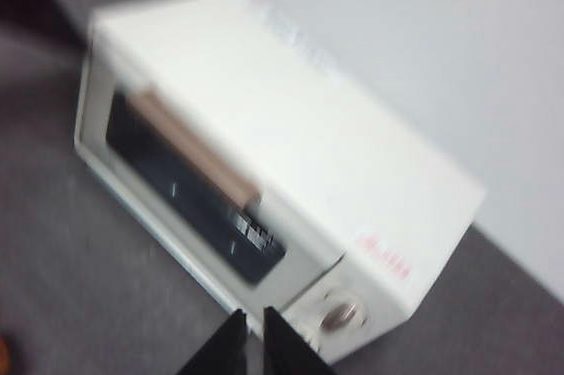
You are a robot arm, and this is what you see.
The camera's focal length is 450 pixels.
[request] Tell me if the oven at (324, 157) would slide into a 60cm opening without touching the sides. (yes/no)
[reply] yes
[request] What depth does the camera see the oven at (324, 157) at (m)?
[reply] The depth is 0.389m.
